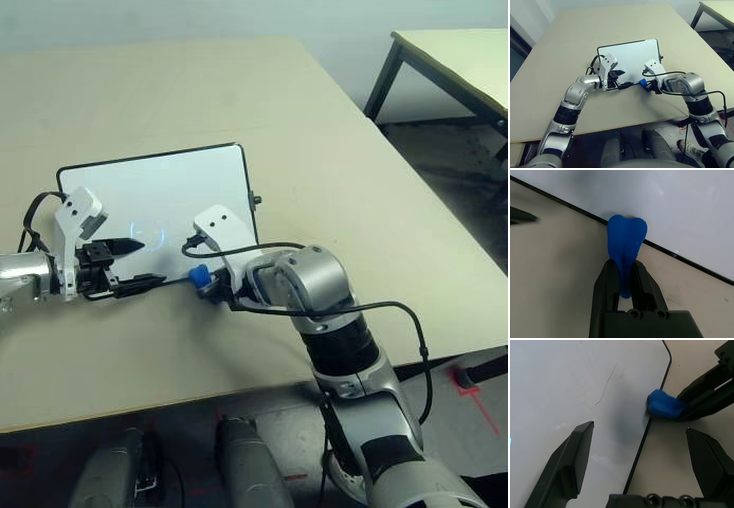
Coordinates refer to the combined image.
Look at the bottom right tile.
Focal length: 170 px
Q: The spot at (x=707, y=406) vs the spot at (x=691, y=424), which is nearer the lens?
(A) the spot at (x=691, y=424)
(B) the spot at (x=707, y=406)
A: B
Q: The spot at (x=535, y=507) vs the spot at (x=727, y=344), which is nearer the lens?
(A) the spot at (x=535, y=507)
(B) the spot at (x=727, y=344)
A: A
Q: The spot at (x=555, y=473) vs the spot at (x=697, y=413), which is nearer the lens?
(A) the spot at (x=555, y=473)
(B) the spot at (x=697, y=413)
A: A
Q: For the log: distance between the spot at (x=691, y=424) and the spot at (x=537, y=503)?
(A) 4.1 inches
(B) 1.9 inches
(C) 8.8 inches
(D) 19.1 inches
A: C
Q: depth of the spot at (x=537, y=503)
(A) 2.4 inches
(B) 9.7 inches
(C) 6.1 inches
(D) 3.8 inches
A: A
